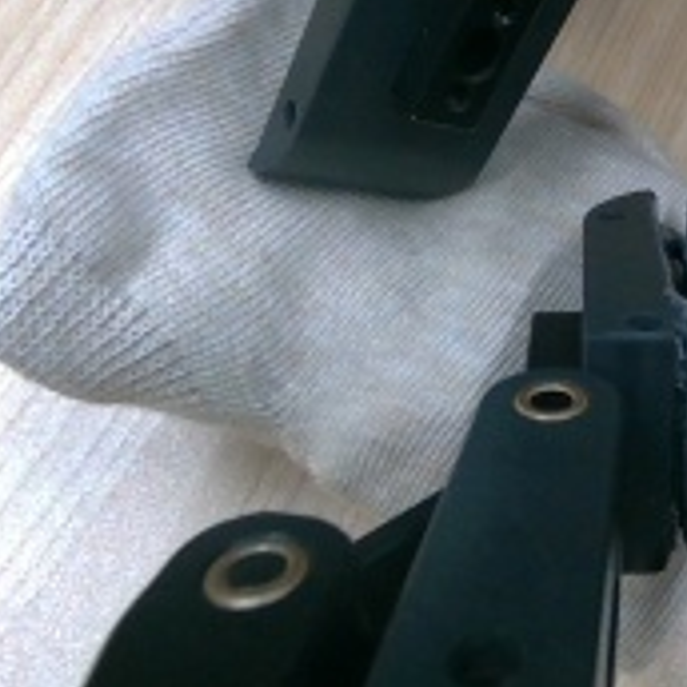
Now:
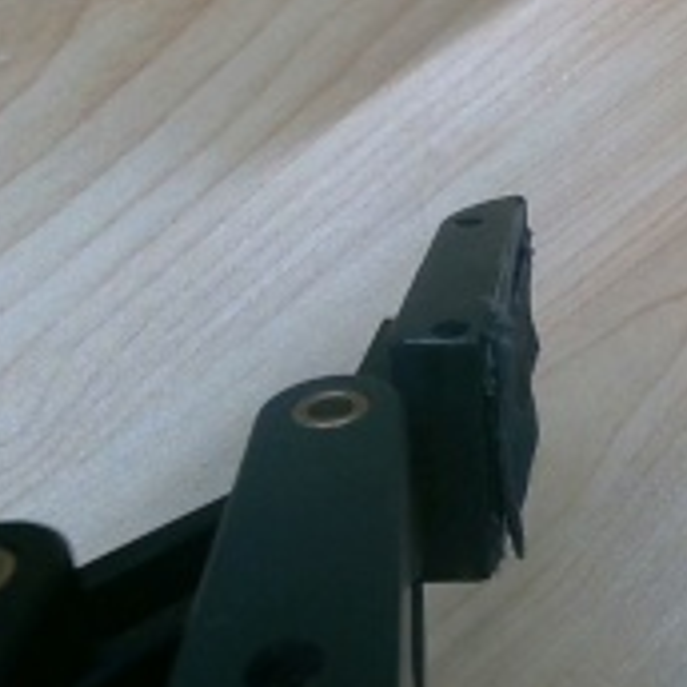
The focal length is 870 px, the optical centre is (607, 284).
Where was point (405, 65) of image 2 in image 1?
out of view
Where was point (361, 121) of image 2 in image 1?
out of view
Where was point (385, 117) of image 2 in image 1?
out of view
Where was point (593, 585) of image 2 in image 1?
out of view
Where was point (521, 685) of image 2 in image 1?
out of view
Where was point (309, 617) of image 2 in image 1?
on the gripper
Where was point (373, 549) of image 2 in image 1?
on the gripper
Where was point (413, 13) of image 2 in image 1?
out of view
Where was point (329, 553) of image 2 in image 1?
on the gripper
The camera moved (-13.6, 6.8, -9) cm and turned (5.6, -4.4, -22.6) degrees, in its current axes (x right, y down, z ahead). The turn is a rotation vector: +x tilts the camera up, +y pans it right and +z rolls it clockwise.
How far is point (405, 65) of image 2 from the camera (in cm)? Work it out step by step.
In image 1: out of view, so can't triangulate
Depth ~ 17.7 cm
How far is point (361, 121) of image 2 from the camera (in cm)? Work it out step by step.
In image 1: out of view, so can't triangulate
Depth ~ 17.0 cm
